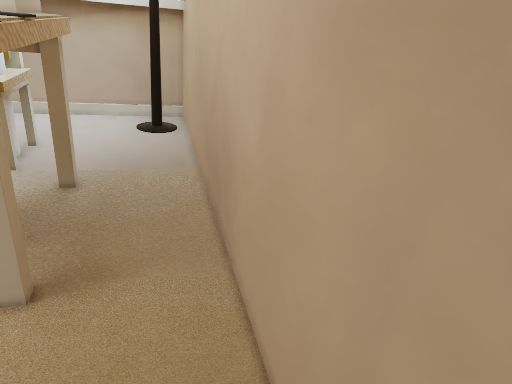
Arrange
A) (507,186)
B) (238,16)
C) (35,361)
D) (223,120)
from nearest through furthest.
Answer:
(507,186), (35,361), (238,16), (223,120)

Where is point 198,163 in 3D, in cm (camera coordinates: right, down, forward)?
(-33.5, -16.6, 222.6)

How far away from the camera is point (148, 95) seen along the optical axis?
122.55 inches

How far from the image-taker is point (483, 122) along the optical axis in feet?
0.985

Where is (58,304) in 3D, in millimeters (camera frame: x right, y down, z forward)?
(-558, 318, 1081)

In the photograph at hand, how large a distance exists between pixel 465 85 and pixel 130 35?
3026mm

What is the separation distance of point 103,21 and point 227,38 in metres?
1.990

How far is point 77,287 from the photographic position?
115.3 centimetres

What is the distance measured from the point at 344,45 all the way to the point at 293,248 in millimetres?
373

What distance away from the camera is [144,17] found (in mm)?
2874

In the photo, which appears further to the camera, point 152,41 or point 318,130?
point 152,41

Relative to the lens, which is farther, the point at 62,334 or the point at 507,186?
the point at 62,334

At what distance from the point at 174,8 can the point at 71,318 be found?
8.042 ft

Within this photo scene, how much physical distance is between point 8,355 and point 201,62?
1.522 m

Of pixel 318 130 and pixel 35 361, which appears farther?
pixel 35 361

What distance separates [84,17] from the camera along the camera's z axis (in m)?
2.781

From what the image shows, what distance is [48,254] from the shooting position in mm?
1292

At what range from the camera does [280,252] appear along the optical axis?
2.628 ft

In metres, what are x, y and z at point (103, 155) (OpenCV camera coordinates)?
(-0.893, -0.214, 2.241)

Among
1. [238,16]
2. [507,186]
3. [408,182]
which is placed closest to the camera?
[507,186]

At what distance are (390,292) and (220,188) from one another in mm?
1126

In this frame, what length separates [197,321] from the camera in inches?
41.94

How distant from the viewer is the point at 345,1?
506 mm
